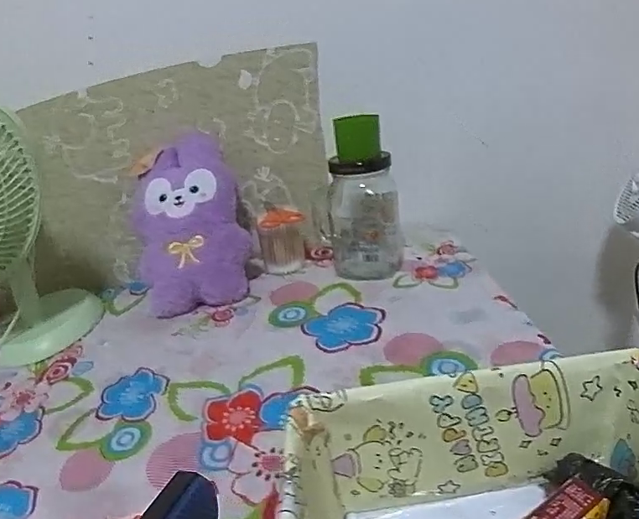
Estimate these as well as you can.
Which of the point at (64, 207) or the point at (78, 460) is the shorter distance from the camera?
the point at (78, 460)
For this image, determine the depth of the point at (221, 52).
63.2cm
Checking: how far is the point at (421, 18) from my camera right now?
63.2cm
In this picture, how far from the camera is the point at (589, 38)?
64.6cm
Measure the point at (589, 38) to the point at (295, 28), straight line.
42.5cm
